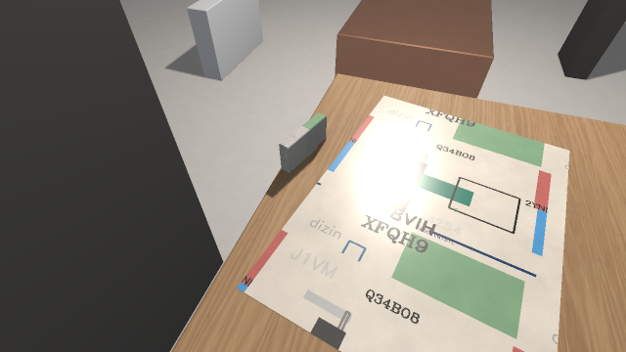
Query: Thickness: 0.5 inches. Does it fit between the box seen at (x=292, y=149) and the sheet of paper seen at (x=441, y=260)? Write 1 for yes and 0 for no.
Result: 1
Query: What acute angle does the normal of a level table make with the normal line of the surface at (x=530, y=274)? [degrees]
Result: 0°
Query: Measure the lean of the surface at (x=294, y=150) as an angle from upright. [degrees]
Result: 1°
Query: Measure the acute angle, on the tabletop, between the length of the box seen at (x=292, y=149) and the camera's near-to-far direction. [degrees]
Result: 37°
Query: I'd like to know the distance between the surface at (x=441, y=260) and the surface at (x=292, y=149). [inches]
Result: 6.3 inches
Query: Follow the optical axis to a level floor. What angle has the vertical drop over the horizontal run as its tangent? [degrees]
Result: 47°
